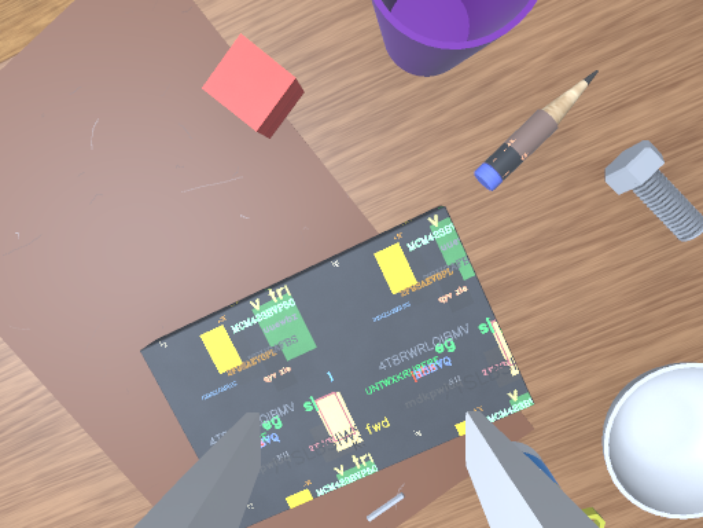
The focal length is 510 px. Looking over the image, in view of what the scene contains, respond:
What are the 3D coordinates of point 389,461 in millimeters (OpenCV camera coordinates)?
(25, 133, 342)

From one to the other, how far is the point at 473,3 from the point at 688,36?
0.470 feet

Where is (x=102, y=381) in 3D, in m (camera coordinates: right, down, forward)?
(-0.182, 0.086, 0.370)

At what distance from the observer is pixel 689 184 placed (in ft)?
1.111

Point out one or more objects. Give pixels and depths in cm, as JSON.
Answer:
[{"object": "bolt", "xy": [654, 189], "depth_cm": 31.6}, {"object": "block", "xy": [254, 87], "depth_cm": 29.7}, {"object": "bowl", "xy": [659, 440], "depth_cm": 35.9}, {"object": "nut", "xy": [595, 516], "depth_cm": 36.4}, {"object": "box", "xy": [345, 363], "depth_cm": 33.3}, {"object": "marker", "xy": [529, 138], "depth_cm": 32.1}]

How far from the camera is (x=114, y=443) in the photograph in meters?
0.377

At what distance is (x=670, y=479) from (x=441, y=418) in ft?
0.565

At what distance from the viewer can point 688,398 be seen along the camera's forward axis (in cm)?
35.5

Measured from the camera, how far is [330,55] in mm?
335

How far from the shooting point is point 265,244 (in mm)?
353

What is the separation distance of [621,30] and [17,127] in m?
0.407

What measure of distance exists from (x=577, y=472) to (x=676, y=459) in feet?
0.223

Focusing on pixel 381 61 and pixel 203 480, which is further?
pixel 381 61

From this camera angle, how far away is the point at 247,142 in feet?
1.127

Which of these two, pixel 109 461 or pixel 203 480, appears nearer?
pixel 203 480

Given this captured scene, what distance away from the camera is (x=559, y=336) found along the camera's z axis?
35.6 cm

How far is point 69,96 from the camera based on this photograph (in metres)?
0.343

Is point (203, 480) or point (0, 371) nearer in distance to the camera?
point (203, 480)
